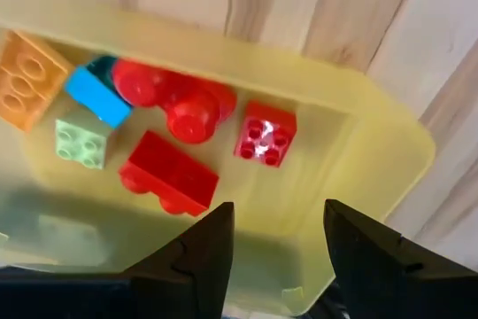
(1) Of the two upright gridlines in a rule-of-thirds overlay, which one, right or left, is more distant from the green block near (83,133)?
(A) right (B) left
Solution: A
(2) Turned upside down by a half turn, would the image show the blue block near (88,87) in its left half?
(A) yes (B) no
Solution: B
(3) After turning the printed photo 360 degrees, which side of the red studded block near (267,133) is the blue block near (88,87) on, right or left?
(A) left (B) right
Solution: A
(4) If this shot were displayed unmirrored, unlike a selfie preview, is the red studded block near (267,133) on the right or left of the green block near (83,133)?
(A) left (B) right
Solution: B
